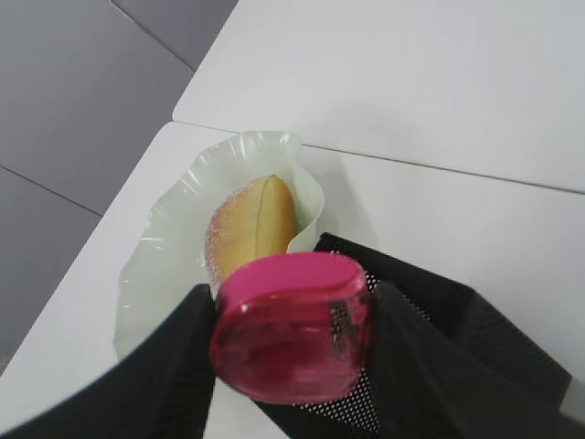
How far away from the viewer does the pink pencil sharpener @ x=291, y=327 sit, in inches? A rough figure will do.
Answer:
4 in
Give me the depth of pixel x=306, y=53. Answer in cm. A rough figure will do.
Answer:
51 cm
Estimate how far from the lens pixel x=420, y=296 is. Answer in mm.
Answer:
154 mm
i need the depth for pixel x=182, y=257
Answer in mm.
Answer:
430 mm
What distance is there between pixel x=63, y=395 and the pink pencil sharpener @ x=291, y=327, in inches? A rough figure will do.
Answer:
20 in
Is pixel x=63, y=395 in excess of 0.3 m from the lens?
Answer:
Yep
